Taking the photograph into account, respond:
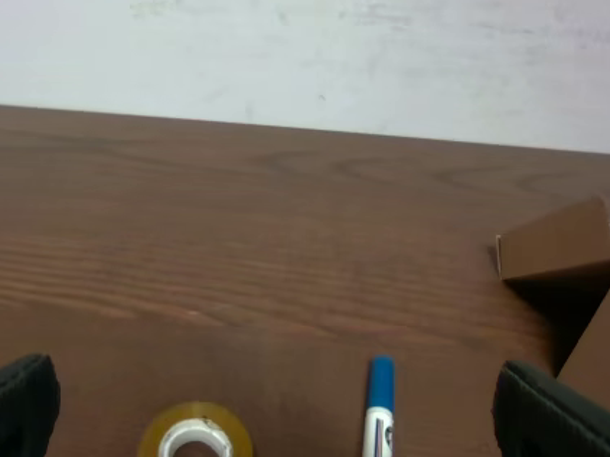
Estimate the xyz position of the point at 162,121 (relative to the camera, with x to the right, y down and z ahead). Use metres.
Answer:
(-0.183, -0.137, 0.586)

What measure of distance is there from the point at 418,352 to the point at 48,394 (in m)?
0.262

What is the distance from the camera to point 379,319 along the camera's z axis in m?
0.337

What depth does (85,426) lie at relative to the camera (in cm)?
24.8

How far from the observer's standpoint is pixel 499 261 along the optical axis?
1.289ft

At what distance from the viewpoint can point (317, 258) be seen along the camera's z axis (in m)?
0.388

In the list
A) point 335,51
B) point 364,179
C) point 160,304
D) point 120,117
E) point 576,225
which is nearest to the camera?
point 576,225

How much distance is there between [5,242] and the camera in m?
0.366

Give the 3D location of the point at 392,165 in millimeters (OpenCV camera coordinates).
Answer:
(99, -72, 540)

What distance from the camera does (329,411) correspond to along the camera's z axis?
27.2cm

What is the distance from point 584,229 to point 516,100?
1.067ft

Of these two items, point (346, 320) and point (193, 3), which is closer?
point (346, 320)

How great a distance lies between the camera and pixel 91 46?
543 millimetres

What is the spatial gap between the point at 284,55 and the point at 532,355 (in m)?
0.402

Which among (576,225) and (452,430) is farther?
(576,225)

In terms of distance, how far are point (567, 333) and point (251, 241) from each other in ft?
0.804

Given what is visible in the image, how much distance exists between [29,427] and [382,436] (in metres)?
0.199

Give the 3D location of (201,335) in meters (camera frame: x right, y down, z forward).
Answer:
(-0.069, 0.071, 0.309)

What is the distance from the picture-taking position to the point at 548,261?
325mm

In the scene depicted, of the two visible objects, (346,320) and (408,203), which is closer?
(346,320)

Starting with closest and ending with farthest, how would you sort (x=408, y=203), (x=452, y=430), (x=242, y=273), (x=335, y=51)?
1. (x=452, y=430)
2. (x=242, y=273)
3. (x=408, y=203)
4. (x=335, y=51)

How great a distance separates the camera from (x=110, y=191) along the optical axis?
1.457 feet

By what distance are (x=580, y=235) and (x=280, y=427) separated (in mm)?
213
